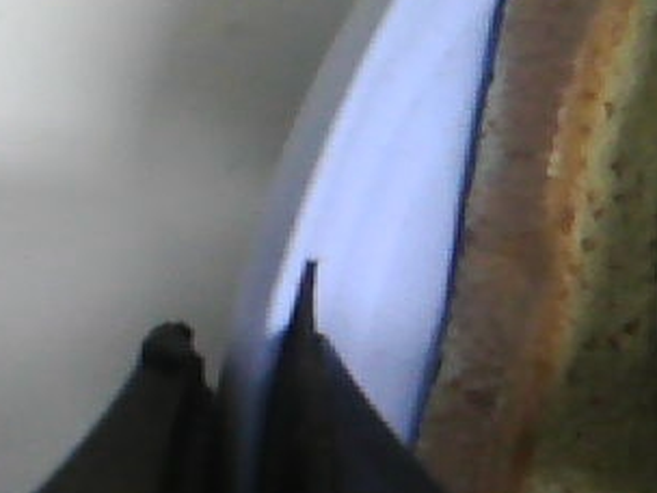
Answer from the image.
Which has the larger distance to the camera, point 282,85 or point 48,128?

point 282,85

Which has the larger distance to the camera, point 148,297 or point 377,483?

point 148,297

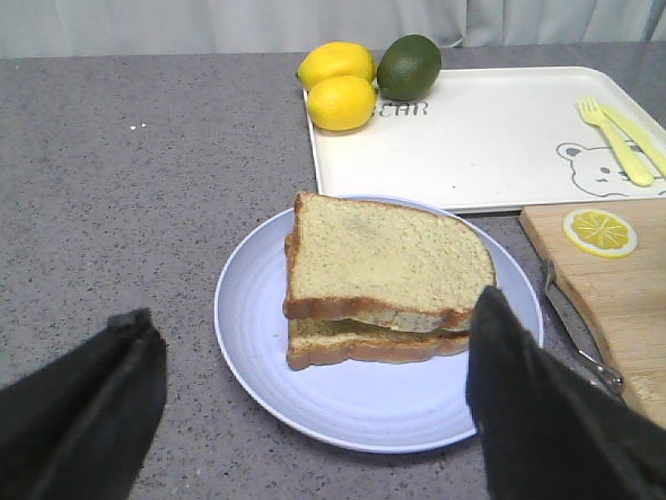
Which has the larger distance to the camera, point 422,243 or point 50,496?

point 422,243

Which has the larger distance to the camera, point 432,424 or point 44,230?

point 44,230

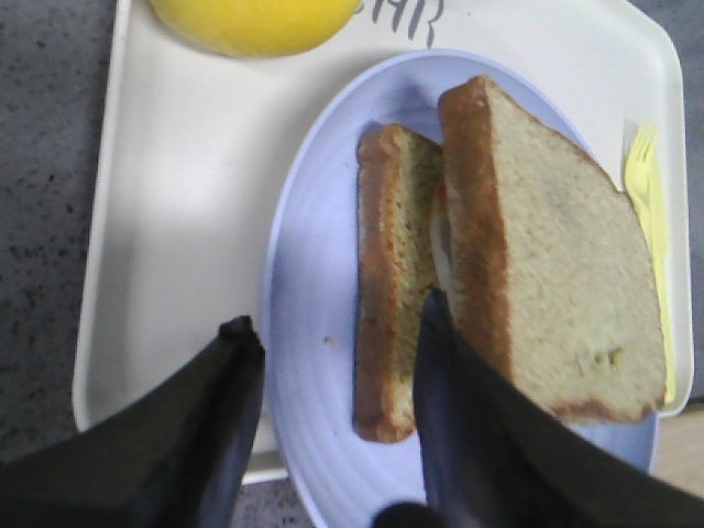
Which has the larger distance to the camera, point 13,417 or point 47,453?

point 13,417

Which has the larger distance to the camera, point 270,106 or point 506,397?

point 270,106

